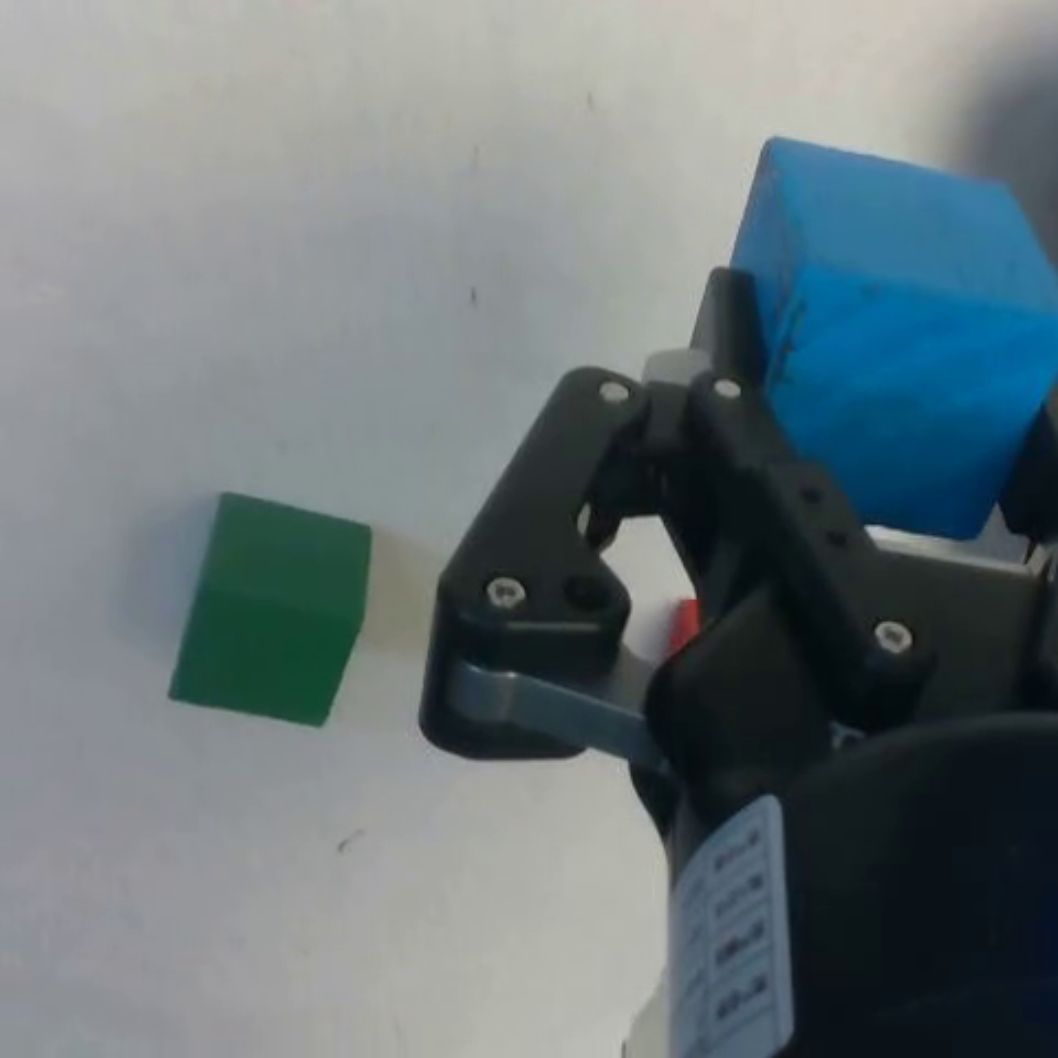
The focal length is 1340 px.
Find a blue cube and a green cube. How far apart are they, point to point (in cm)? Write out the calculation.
Blue cube: pixel (913, 303), depth ≈ 18.6 cm
Green cube: pixel (281, 594), depth ≈ 41.2 cm
Offset across the image ≈ 16.6 cm
Depth offset = 41.2 − 18.6 = 22.6 cm
Total distance = √(offset across the image² + depth offset²) = √(16.6² + 22.6²) = 28.0 cm
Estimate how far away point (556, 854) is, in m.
0.567
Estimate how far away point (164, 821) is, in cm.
52.3
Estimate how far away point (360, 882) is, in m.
0.560
